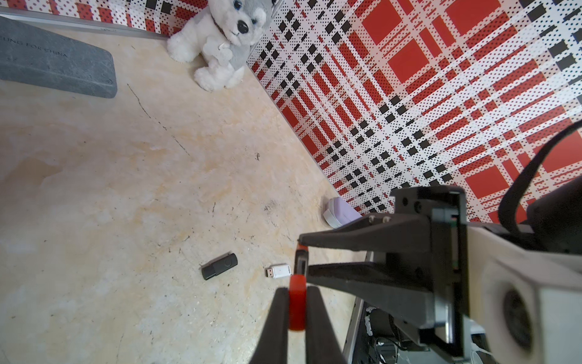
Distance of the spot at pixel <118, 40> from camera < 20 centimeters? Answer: no
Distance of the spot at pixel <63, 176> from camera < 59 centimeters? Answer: yes
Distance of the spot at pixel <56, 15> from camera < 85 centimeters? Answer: yes
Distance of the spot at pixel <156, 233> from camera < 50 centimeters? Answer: yes
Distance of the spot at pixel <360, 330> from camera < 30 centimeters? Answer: no
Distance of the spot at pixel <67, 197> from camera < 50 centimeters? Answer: yes
